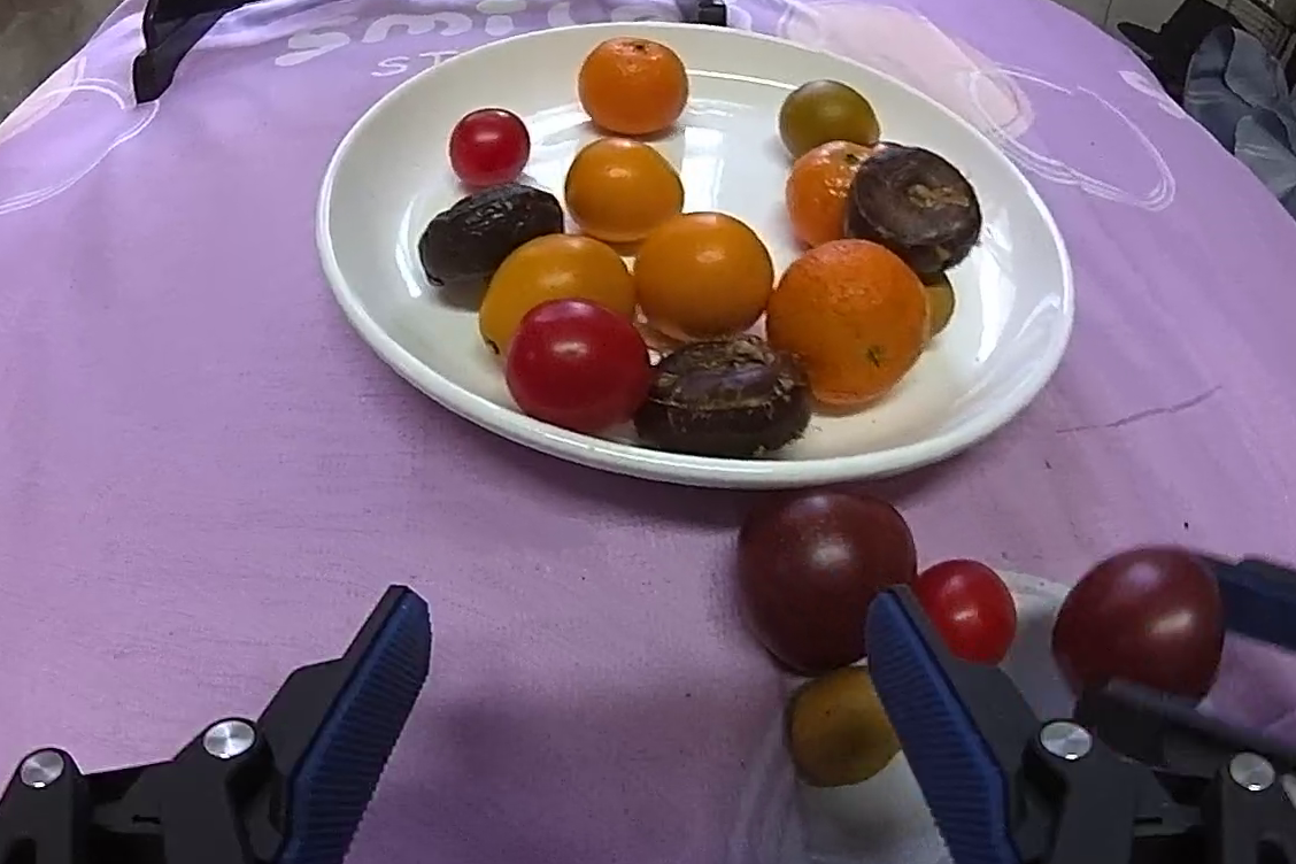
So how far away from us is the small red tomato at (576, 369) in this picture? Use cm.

14.7 centimetres

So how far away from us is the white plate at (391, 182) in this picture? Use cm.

23.1 centimetres

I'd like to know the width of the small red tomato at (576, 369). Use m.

0.032 metres

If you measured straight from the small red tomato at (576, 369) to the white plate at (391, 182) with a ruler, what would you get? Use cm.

13.6 centimetres

